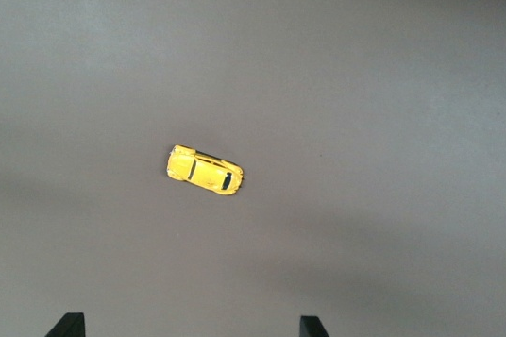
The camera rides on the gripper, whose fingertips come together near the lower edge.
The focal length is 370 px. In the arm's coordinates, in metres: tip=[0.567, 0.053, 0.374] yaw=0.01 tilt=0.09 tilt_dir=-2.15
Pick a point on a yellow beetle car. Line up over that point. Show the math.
Yellow beetle car: at (218, 175)
Going straight down, the gripper lands at: (221, 186)
Error right in the image: about -0.004 m
Error up in the image: about 0.016 m
Image right, in the arm's axes = (cos(yaw), sin(yaw)) = (cos(0.01), sin(0.01)) = (1.000, 0.010)
Image up, in the arm's axes = (-sin(yaw), cos(yaw)) = (-0.010, 1.000)
Move = error right * image right + error up * image up = -0.004 * (1.000, 0.010) + 0.016 * (-0.010, 1.000) = (-0.004, 0.016) m
New position = tip + move = (0.567, 0.053) + (-0.004, 0.016) = (0.563, 0.069) m
Length of the move = sqrt((-0.004)^2 + 0.016^2) = 0.016 m
Lined up to begin with (within 0.02 m)? 0.016 < 0.02, so yes
